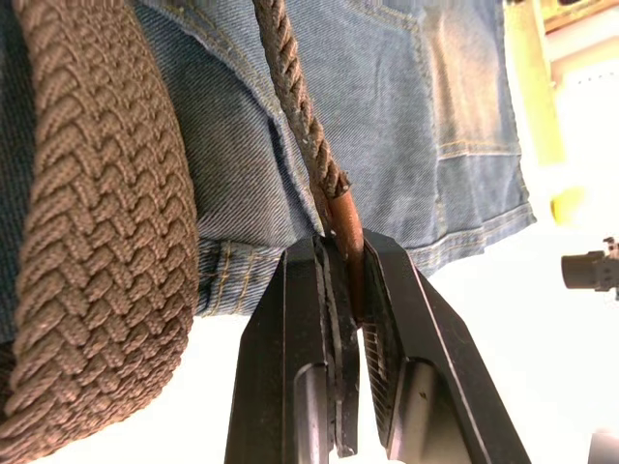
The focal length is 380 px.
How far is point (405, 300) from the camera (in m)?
0.07
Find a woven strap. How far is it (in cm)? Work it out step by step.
Location: (108, 277)
Edges: (24, 230), (196, 236)
Apparent span = √((196 - 24)² + (236 - 230)²) = 172 px
Real span ≈ 3.4 cm
Distance from the camera = focal length × real span / apparent span = 380 × 3.4 / 172 = 7.5 cm
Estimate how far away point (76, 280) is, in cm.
6.7
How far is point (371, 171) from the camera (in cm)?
20.9
